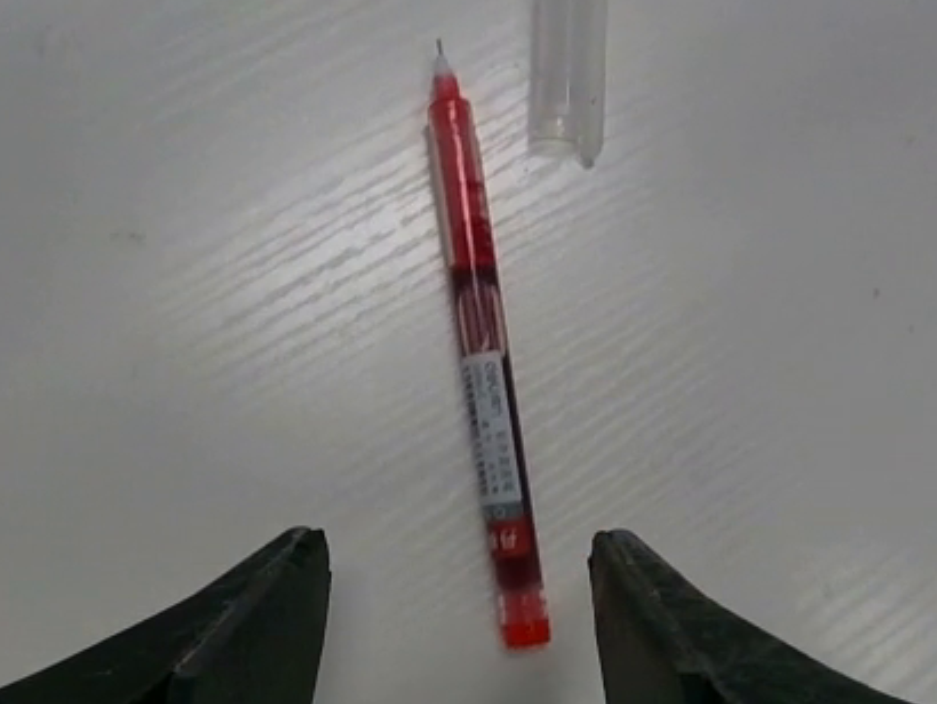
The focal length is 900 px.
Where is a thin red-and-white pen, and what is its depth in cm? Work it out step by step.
Location: (487, 341)
Edges: (438, 53), (526, 648)
Size in the image = sqrt((526 - 438)**2 + (648 - 53)**2) = 601 px
Physical size ~ 12.2 cm
Distance = focal length * physical size / size in the image = 900 * 12.2 / 601 = 18.3 cm
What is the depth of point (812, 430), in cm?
19.0
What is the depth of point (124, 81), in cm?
17.8
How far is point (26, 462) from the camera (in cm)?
17.1
